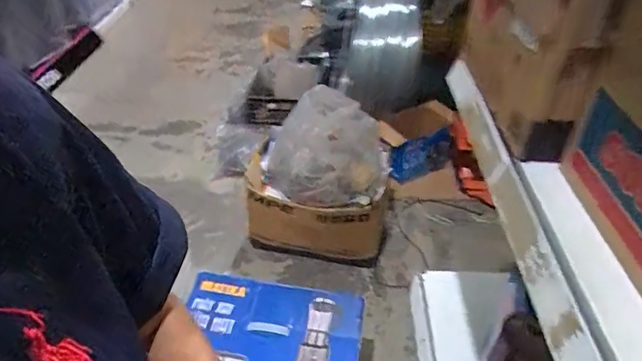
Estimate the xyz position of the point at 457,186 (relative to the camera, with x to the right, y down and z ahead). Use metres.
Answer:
(0.528, 0.022, 1.853)

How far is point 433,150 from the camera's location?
1.823 m

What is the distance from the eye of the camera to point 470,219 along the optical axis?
1.775 metres

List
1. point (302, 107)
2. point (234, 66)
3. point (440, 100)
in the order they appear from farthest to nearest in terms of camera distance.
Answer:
point (234, 66) → point (440, 100) → point (302, 107)

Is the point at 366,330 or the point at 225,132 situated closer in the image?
the point at 366,330

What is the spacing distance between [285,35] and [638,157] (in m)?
1.962

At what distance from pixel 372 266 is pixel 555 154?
1216 mm

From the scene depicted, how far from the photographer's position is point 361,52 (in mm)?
2011

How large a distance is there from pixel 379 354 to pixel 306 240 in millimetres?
407

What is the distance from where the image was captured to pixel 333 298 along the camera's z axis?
3.763 feet

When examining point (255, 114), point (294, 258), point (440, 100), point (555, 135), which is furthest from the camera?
point (255, 114)

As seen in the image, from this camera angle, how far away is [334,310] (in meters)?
1.119

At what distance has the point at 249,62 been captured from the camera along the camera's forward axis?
2397mm

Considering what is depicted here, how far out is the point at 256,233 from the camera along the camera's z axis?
5.402ft

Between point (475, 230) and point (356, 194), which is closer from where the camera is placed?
point (356, 194)

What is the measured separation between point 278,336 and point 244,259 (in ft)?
1.686

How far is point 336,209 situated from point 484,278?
0.628m

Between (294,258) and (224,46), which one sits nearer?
(294,258)

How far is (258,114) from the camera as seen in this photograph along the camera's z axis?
2.065m

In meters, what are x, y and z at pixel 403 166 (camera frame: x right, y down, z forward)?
(0.320, -0.055, 1.871)

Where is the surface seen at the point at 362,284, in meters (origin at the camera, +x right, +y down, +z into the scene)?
(0.137, 0.341, 1.577)

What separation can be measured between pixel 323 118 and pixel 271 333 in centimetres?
68.7

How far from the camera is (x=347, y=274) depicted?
1.602 m
